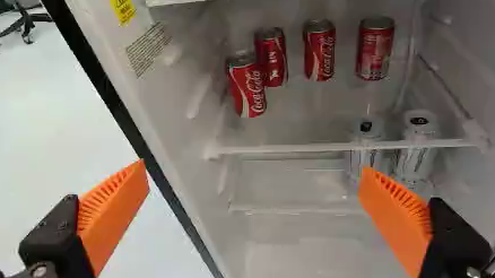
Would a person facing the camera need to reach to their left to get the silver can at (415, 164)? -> yes
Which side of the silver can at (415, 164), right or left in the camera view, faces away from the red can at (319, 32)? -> right
